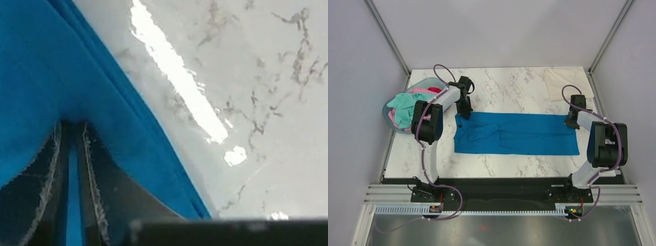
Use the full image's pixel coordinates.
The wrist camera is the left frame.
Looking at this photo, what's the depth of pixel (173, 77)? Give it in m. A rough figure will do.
0.15 m.

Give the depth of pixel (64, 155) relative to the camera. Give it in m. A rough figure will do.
0.12 m.

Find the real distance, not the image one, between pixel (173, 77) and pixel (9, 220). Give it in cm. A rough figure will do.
9 cm.

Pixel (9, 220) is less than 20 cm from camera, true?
Yes.

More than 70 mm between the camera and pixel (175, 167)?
Yes.

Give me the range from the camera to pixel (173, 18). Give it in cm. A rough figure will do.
14 cm.

